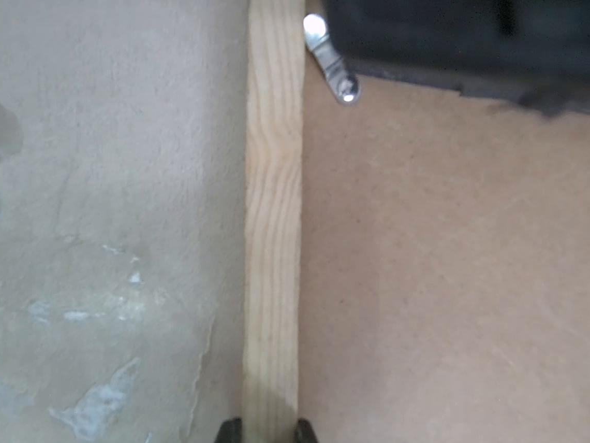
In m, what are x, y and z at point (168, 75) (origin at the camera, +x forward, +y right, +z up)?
(0.102, -0.038, 0.040)

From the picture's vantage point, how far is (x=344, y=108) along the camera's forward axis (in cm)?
10.4

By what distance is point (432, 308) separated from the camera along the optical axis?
106 millimetres

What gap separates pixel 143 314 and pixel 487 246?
0.105 metres

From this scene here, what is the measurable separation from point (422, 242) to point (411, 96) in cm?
4.0

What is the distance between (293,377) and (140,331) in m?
0.049

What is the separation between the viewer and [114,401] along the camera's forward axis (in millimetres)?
100

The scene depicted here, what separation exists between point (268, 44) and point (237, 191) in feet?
0.127

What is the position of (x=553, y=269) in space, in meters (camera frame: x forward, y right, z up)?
(0.109, 0.076, -0.014)

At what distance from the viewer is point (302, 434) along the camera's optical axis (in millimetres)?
82

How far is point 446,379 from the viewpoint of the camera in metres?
0.106

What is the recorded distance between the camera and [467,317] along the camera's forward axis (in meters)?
0.107

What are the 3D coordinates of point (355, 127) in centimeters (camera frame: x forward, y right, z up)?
(10.4, 1.7, 2.5)

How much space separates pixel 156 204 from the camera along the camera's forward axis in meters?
0.102

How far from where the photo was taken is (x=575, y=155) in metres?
0.109

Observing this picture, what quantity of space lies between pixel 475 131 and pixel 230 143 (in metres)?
0.072

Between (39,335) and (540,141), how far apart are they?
6.21 inches

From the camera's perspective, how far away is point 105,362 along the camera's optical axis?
0.327ft
